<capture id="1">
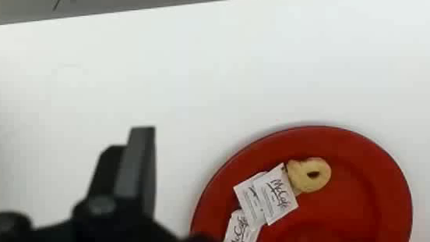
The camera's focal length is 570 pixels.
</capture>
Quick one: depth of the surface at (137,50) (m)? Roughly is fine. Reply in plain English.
Looks like 0.59 meters.
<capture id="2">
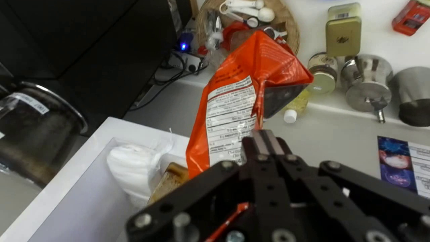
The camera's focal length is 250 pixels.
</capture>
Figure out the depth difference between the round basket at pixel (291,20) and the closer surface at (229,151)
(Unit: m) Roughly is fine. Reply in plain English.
I'd say 0.46 meters.
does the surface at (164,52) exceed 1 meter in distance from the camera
nope
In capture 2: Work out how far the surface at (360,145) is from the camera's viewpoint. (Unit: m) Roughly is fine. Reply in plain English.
Its depth is about 0.62 meters.
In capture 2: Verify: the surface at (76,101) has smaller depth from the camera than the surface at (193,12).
yep
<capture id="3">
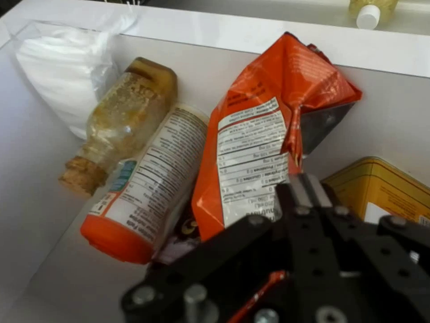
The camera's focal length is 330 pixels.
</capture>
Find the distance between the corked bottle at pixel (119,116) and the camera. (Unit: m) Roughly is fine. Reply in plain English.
Looks like 0.26 meters.
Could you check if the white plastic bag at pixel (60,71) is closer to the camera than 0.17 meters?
nope
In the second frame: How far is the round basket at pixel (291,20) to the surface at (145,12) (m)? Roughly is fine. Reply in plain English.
That's roughly 0.37 meters.
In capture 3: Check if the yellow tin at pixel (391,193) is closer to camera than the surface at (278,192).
nope
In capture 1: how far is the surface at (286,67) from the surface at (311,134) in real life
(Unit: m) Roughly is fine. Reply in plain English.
Just about 0.08 meters.
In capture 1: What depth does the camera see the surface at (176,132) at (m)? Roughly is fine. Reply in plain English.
I'd say 0.62 meters.
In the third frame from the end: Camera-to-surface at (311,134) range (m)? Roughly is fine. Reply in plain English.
Depth: 0.63 meters.
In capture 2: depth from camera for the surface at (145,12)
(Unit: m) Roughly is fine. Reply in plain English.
Estimated at 0.52 meters.
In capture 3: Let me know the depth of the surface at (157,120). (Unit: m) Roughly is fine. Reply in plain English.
0.29 meters.
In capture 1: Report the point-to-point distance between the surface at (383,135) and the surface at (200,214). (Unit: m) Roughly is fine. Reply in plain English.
My estimate is 0.23 meters.
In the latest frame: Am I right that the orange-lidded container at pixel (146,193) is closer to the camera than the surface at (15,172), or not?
yep
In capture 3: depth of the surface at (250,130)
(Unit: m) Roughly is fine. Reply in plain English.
Close to 0.20 meters.
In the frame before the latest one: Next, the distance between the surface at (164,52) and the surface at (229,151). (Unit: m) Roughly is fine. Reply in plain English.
That's roughly 0.50 meters.
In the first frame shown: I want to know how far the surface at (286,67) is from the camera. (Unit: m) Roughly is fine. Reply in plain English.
Estimated at 0.62 meters.
